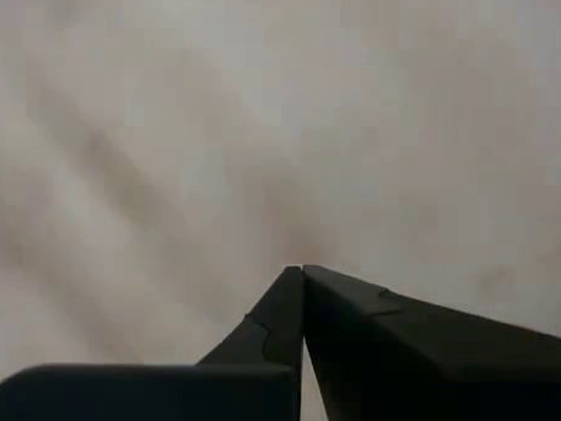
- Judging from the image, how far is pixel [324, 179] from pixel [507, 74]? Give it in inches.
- Estimated: 3.4 in.
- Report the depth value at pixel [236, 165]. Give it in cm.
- Its depth is about 18.3 cm.
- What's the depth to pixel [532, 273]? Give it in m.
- 0.178 m, roughly.
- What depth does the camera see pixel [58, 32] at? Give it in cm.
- 18.2 cm, roughly.
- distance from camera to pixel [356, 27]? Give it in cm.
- Somewhere near 17.2 cm.
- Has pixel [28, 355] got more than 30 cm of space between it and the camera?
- No
